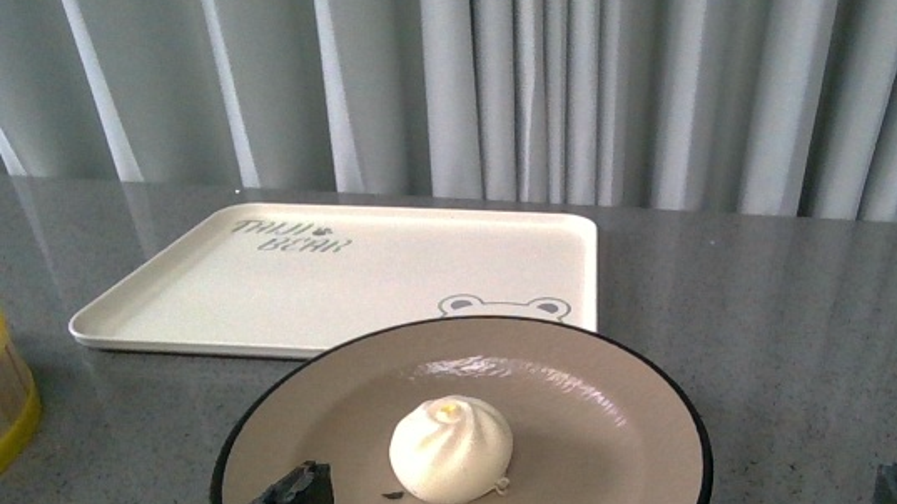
[request] If the camera rolled a full turn around its lens axis, which side of the image would the beige plate located at (618, 459) be on, right or left?
A) left B) right
[reply] B) right
[request] If I add a logo on one half, which half keeps it off the part of the beige plate located at (618, 459), right or left?
A) right B) left
[reply] B) left
